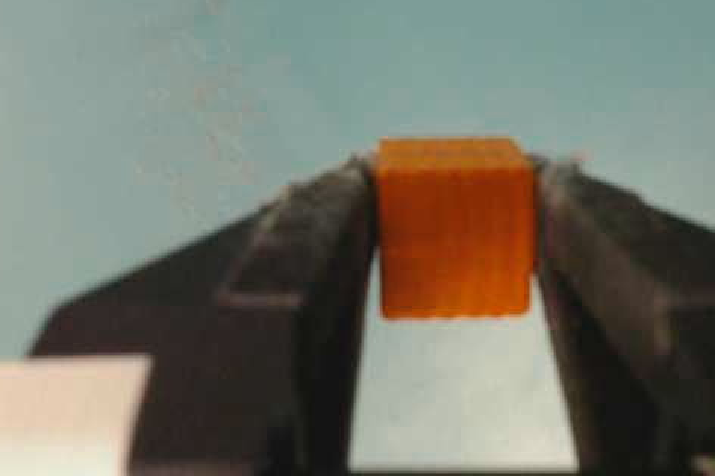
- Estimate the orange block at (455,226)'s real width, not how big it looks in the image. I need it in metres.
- 0.02m
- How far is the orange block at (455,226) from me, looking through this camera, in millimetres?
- It's 140mm away.
